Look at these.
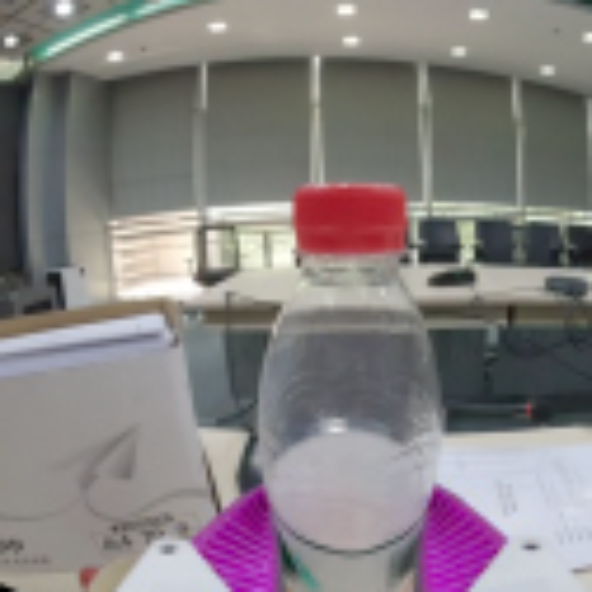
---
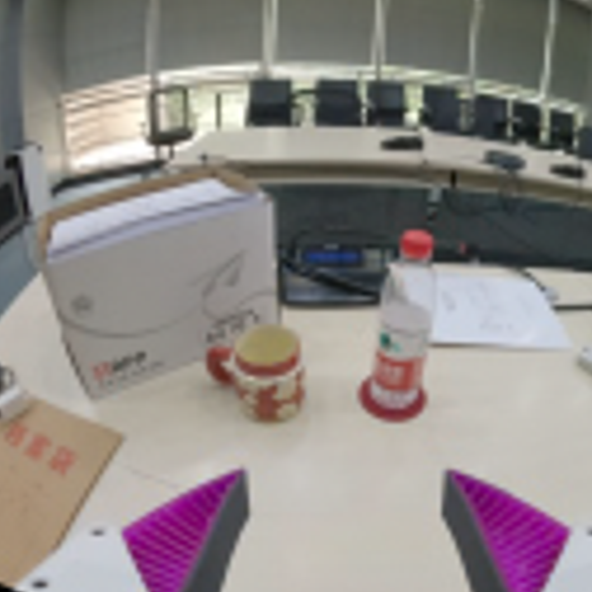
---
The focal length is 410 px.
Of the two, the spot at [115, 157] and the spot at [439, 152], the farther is the spot at [115, 157].
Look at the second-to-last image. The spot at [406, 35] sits 11.7 ft from the camera.
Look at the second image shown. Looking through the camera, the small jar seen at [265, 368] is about 1.5 ft away.
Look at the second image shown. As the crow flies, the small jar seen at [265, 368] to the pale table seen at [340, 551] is 0.7 ft.
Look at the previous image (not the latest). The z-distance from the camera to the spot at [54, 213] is 12.8 ft.
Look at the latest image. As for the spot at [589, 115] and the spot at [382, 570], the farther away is the spot at [589, 115].
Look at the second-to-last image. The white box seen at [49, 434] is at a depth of 0.9 ft.
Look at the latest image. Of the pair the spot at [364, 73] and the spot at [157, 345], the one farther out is the spot at [364, 73].
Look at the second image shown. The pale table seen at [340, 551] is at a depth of 1.1 ft.
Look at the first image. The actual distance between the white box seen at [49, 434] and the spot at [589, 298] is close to 5.7 ft.
